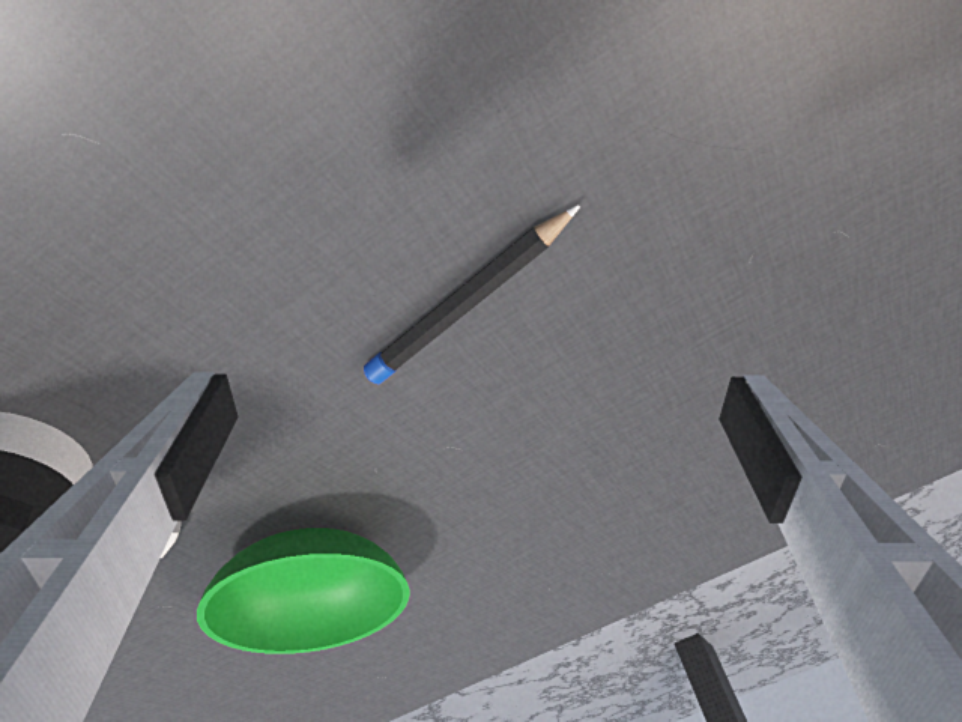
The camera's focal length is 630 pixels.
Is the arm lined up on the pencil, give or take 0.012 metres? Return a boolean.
False
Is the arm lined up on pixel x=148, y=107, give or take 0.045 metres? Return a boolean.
False
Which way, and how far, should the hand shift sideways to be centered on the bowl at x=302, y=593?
Left by 0.088 metres.
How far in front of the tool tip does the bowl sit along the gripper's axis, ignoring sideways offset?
0.096 metres.
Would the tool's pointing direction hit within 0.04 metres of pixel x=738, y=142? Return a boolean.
False
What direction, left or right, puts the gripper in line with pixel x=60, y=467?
Left.
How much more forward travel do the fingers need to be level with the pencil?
0.082 metres.
